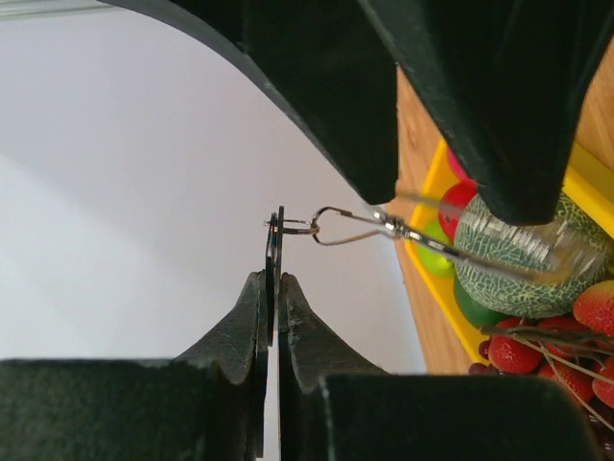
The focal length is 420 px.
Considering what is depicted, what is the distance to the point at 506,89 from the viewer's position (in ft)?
0.26

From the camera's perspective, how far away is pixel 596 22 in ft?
0.27

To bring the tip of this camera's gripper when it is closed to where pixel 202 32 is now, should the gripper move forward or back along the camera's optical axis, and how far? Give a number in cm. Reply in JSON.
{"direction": "back", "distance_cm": 2.3}

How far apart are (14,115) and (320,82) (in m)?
0.78

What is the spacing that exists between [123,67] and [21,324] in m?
0.48

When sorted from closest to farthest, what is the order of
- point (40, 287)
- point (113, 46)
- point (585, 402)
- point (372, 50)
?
point (372, 50)
point (585, 402)
point (40, 287)
point (113, 46)

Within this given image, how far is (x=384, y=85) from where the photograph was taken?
0.480 feet

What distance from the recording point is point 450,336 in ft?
2.10

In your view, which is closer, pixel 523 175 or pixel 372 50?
pixel 523 175

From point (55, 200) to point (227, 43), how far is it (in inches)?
27.25

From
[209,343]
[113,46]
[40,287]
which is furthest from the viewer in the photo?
[113,46]

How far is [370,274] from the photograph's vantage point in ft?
2.53

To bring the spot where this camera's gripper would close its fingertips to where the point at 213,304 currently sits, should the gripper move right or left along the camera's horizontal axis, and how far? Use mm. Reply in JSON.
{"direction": "left", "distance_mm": 151}

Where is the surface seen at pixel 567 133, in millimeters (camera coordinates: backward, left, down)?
(-88, -53, -20)

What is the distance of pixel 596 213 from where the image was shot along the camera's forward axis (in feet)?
0.99

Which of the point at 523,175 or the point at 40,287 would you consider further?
the point at 40,287

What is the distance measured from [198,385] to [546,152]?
8.4 centimetres

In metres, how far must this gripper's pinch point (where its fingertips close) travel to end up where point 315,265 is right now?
0.61

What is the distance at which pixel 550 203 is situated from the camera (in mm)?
91

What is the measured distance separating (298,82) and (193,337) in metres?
0.63

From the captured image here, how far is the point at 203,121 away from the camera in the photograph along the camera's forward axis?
2.493 ft

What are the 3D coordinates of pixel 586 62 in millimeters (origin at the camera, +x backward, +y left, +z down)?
(-85, -55, -33)

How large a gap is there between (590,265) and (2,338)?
0.79 m

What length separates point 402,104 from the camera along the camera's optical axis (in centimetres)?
64.4

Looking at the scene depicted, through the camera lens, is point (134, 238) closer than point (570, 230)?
No

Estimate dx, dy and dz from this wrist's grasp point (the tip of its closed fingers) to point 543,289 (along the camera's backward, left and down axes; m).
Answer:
(-0.172, -0.188, 0.025)

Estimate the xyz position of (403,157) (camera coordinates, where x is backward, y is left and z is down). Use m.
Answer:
(-0.675, -0.152, -0.116)
